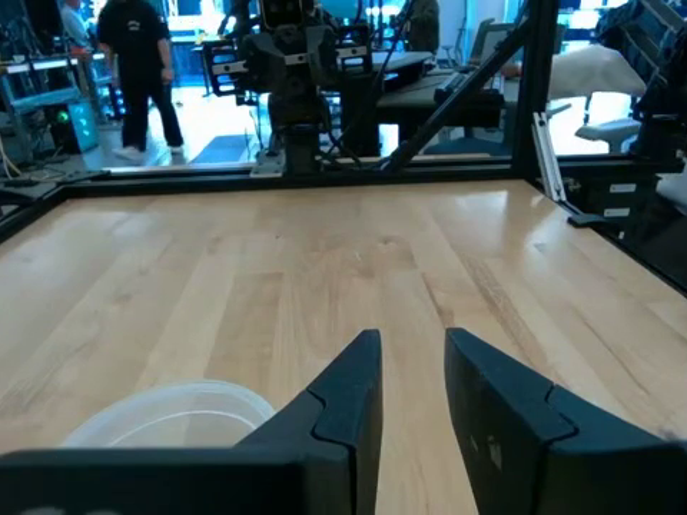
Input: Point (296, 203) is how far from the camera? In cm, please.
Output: 67.1
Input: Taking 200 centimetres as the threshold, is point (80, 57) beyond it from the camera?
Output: yes
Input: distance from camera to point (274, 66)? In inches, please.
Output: 19.1
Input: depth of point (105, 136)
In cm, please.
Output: 543.1
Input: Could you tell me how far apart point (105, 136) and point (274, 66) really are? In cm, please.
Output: 573.6
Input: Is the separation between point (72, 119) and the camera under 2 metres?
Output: no
